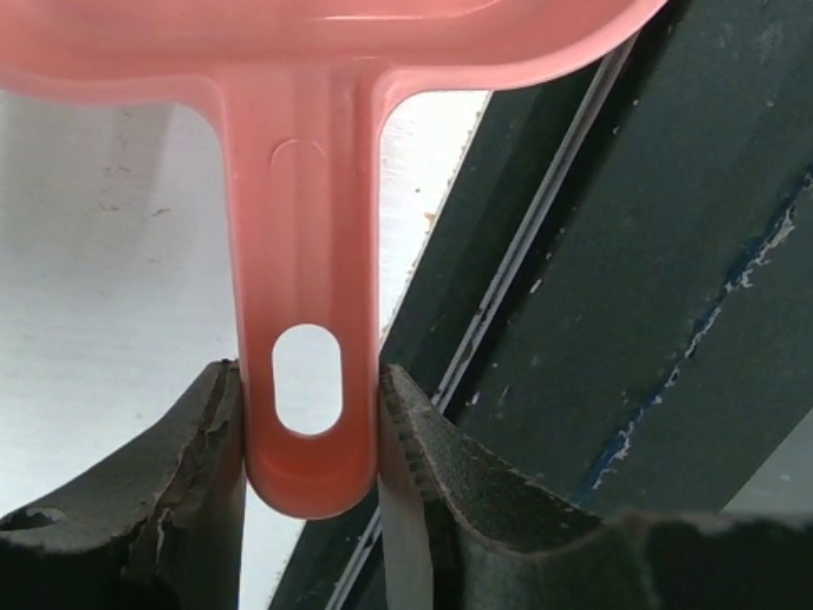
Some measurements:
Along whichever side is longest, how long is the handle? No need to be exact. about 8 centimetres
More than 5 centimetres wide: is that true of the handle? no
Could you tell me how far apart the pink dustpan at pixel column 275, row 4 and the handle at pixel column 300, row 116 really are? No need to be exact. about 3 centimetres
